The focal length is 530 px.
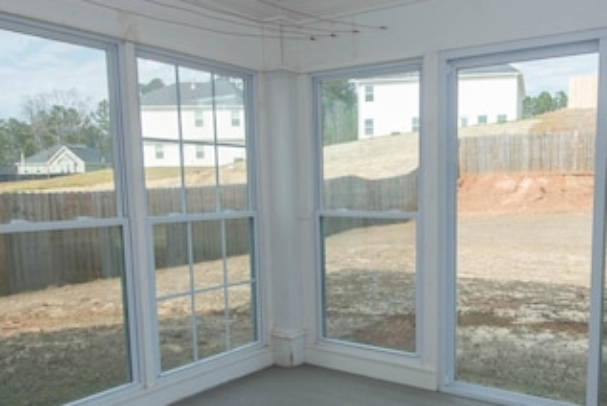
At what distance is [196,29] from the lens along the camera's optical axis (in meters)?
3.77

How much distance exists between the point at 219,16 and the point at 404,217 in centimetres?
190

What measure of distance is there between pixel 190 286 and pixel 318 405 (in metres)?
1.20

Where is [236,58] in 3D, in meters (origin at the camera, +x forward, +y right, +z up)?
(4.01, -0.44, 1.02)

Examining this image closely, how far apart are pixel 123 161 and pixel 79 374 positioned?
128 centimetres

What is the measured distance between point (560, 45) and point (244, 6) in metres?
2.25

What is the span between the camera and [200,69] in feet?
12.8

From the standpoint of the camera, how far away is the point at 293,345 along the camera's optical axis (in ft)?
13.9

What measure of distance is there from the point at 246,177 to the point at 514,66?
2116 millimetres

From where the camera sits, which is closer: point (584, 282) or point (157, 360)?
point (584, 282)

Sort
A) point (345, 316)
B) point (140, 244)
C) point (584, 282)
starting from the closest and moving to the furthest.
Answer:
point (584, 282) → point (140, 244) → point (345, 316)

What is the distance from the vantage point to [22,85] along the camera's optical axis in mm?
3122

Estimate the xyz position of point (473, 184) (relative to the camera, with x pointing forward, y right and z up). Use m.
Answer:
(3.41, 1.15, 0.12)

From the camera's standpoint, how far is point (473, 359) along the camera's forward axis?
139 inches

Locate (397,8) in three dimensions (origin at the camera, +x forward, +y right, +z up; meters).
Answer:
(3.62, 0.66, 1.31)

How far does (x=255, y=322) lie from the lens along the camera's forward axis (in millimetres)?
4273

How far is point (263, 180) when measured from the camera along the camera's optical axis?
13.9ft

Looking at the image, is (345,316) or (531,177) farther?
(345,316)

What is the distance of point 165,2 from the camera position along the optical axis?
362 cm

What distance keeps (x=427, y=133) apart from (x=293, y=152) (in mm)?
1178

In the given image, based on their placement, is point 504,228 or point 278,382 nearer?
point 504,228

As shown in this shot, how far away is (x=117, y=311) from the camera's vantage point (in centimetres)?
349

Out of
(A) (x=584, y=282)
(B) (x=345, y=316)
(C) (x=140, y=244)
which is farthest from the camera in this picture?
(B) (x=345, y=316)
